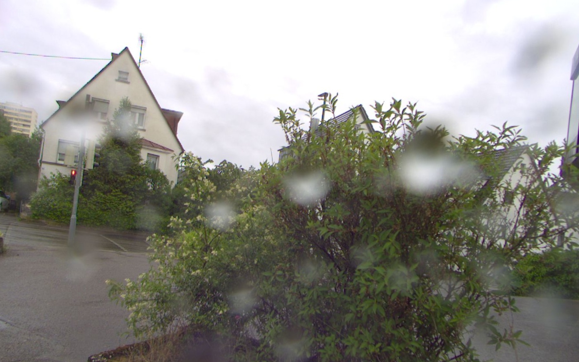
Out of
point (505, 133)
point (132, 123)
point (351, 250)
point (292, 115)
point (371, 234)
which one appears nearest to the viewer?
point (371, 234)

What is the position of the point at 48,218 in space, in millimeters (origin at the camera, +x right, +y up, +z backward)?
(-13022, -1918, -22454)

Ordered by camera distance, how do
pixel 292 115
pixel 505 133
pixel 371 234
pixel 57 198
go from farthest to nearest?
pixel 57 198 > pixel 505 133 > pixel 292 115 > pixel 371 234

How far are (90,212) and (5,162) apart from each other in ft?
31.9

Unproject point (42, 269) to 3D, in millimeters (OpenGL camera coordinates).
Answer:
(-4419, -1519, -7324)

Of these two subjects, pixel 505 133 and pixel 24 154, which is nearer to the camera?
pixel 505 133

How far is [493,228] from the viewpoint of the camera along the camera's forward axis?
253 cm

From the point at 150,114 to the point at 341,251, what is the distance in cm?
2755

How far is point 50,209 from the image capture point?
22.5 m

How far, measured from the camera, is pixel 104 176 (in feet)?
78.9

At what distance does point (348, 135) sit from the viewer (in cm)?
255

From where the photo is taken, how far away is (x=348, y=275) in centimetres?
242

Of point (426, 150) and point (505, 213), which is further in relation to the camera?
point (505, 213)

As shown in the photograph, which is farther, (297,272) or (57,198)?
(57,198)

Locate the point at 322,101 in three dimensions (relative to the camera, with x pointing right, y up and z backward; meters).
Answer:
(0.18, 0.42, -2.49)

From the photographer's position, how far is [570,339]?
6.61m

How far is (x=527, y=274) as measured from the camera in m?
2.64

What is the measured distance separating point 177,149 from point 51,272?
847 inches

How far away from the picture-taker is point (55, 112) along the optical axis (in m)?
25.6

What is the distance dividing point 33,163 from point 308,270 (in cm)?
3155

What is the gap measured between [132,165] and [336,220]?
24.1 m

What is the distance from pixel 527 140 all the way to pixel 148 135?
89.2ft

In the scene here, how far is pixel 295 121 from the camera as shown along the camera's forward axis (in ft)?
8.18
